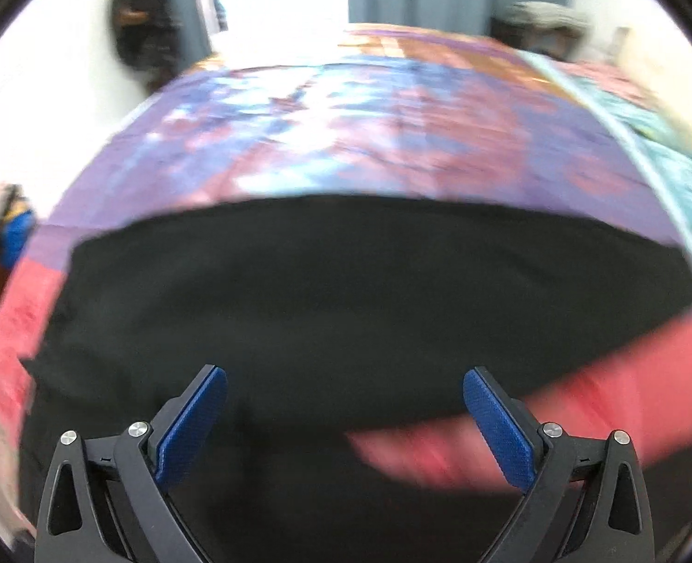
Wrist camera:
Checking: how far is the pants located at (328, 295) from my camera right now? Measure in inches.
around 7.3 in

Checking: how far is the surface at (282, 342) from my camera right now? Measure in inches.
around 6.4 in

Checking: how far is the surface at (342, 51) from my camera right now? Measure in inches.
around 23.7 in

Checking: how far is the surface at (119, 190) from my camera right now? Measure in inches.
around 12.2 in

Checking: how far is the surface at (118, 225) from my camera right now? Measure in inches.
around 10.4 in

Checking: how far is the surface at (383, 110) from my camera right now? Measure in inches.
around 14.9 in

